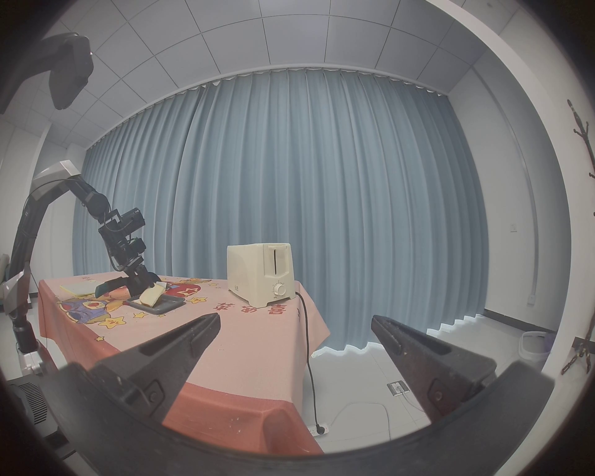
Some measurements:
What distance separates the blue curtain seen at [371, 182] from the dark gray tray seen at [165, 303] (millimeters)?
1469 millimetres
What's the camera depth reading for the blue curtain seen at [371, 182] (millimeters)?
1228 millimetres
